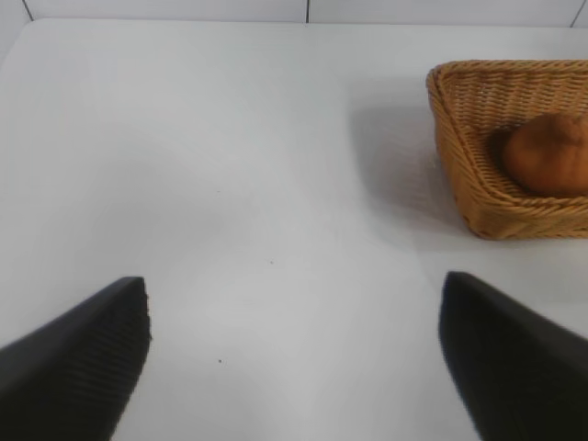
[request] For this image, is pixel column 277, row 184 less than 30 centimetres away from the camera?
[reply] No.
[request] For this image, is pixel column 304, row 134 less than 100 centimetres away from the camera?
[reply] Yes.
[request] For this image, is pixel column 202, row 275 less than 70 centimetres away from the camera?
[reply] Yes.
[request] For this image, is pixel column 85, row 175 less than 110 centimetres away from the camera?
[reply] Yes.
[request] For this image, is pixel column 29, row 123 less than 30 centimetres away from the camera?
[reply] No.
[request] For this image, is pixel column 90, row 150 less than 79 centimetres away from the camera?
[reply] Yes.
